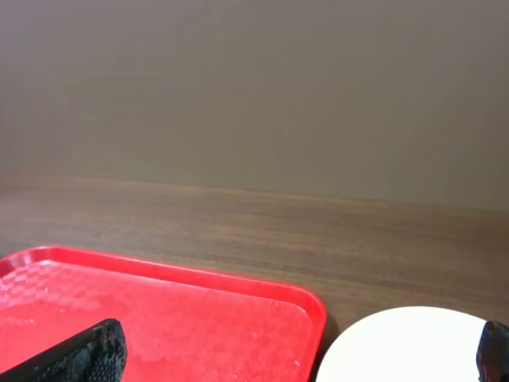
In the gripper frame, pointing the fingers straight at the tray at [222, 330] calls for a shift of 77 millimetres left and 187 millimetres down.
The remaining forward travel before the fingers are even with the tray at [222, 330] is 197 millimetres.
